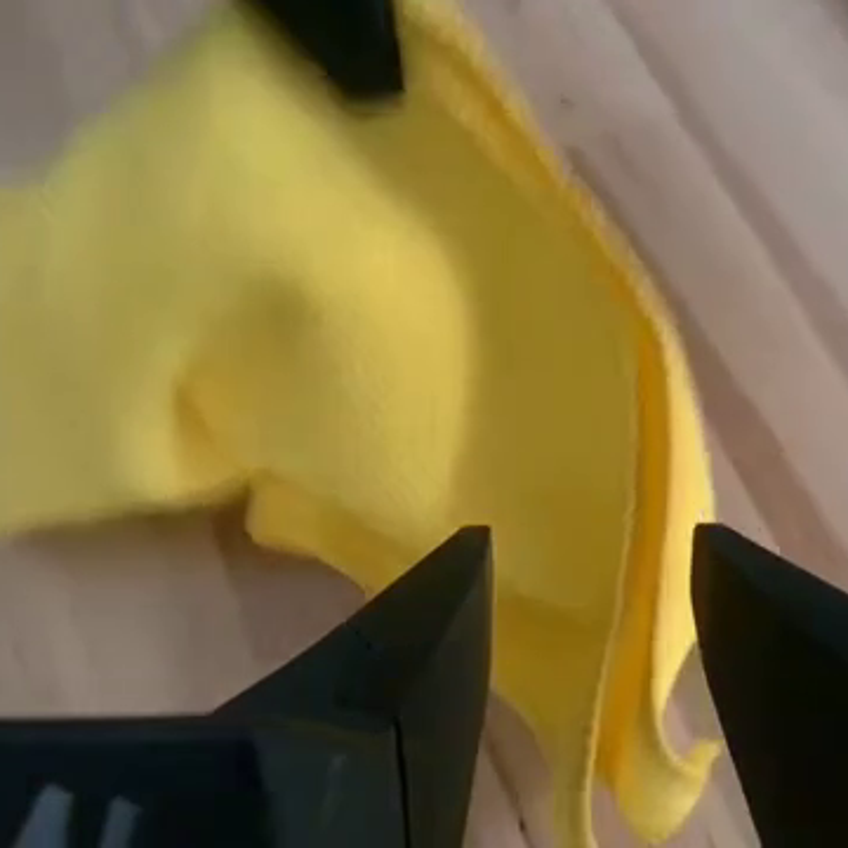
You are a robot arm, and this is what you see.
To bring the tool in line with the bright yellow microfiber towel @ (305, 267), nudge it left.
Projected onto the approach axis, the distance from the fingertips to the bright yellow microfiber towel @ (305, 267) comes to 2.3 inches.
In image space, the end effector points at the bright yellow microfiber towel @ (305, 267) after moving up.
